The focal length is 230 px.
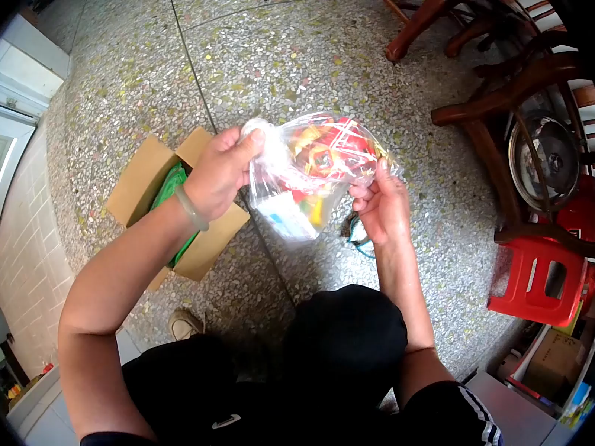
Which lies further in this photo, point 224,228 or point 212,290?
point 212,290

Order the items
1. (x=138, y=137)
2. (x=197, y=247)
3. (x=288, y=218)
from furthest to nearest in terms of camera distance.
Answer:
1. (x=138, y=137)
2. (x=197, y=247)
3. (x=288, y=218)

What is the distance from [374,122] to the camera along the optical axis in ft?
1.811

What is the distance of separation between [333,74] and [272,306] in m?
0.638

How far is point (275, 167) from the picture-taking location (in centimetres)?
25.9

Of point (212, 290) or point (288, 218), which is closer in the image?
point (288, 218)

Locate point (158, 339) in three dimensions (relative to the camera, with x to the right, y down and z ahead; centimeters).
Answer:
(-39.9, 33.6, 50.4)

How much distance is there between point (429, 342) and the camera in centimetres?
27.9

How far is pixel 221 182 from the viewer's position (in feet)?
0.719

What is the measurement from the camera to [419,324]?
27.7 cm

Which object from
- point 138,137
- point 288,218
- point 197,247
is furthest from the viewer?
point 138,137

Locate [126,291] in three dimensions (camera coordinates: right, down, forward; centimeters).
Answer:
(-17.2, 6.9, 17.3)

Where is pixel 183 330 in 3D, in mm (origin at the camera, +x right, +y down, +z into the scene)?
(-286, 268, 472)

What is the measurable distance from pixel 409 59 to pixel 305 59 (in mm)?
378

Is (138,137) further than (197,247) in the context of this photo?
Yes

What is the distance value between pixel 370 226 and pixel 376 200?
41 mm

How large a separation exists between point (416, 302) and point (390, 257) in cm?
8.1

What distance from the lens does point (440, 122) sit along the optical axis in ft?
1.863

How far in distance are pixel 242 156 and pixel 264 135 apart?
0.110 feet

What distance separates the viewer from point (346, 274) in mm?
564

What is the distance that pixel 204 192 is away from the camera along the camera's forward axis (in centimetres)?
21.1

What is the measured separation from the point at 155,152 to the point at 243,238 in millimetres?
283

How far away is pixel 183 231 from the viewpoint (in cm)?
21.1
